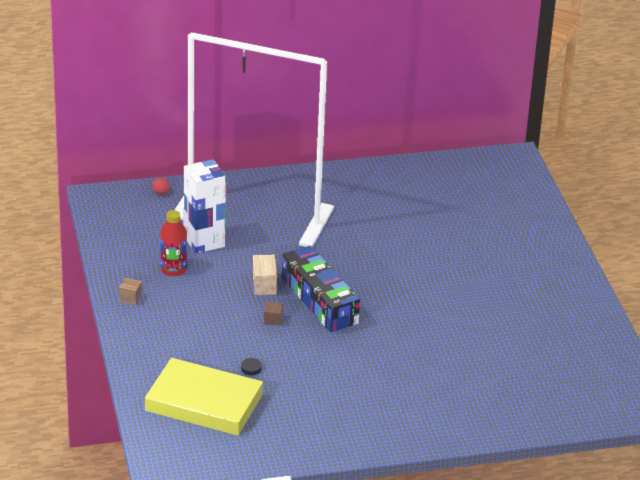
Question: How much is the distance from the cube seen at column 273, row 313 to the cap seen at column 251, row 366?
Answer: Estimated: 16 centimetres.

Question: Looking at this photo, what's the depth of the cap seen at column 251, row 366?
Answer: The depth is 439 centimetres.

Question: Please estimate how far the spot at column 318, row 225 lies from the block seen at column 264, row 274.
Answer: Looks like 27 centimetres.

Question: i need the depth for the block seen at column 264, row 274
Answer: 457 centimetres or so.

